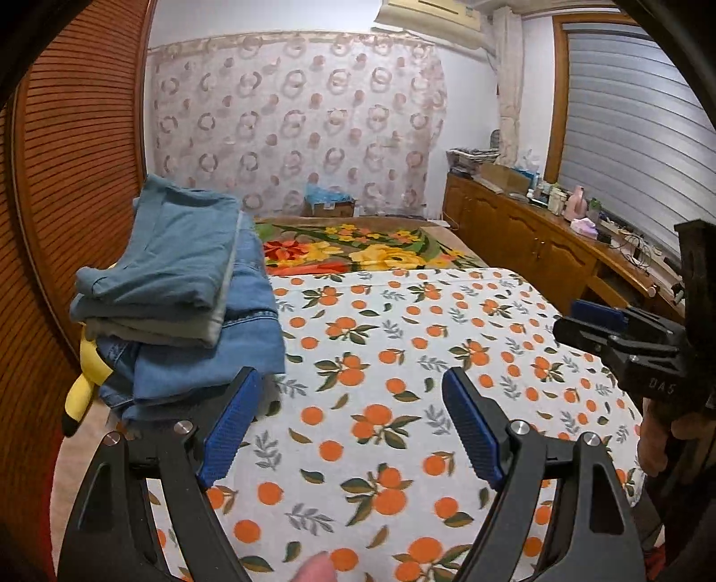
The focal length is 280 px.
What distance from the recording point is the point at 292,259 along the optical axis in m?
1.003

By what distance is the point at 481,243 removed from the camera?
1.748 metres

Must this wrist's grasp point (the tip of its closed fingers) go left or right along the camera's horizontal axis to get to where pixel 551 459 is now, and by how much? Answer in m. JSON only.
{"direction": "right", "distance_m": 0.057}

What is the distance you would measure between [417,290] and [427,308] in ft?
0.137

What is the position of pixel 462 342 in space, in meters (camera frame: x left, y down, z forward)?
(-0.136, 0.049, 0.317)

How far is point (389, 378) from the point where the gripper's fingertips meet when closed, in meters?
0.149

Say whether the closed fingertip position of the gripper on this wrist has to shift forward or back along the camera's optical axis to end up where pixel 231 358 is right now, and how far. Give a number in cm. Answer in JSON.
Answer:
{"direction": "forward", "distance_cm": 5.8}

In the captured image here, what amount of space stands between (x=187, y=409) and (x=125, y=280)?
110mm

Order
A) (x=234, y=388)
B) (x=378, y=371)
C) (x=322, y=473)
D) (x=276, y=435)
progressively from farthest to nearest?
(x=378, y=371)
(x=276, y=435)
(x=322, y=473)
(x=234, y=388)

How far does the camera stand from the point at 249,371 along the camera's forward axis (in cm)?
10.4

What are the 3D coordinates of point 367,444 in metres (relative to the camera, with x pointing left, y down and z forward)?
(-0.014, 0.118, 0.209)

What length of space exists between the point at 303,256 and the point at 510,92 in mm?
1992

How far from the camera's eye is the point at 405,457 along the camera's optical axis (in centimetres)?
19.9

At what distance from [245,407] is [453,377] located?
81 mm

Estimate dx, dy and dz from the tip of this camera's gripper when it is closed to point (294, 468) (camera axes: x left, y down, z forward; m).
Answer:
(0.044, 0.095, 0.054)

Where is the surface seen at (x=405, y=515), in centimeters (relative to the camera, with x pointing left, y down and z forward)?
(-4.0, 15.7, 15.7)

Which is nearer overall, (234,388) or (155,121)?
(234,388)

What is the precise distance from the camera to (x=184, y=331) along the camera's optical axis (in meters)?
0.172

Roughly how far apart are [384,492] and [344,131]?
6.787 feet

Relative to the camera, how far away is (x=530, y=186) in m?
1.492

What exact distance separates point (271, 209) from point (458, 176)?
1.473 meters

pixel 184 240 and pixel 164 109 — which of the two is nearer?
pixel 184 240

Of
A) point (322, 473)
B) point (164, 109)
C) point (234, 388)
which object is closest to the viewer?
point (234, 388)

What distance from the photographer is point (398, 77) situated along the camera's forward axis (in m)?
1.513

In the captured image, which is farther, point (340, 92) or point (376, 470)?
point (340, 92)

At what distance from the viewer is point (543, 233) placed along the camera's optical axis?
1.210 metres

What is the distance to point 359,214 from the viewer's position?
206.8cm
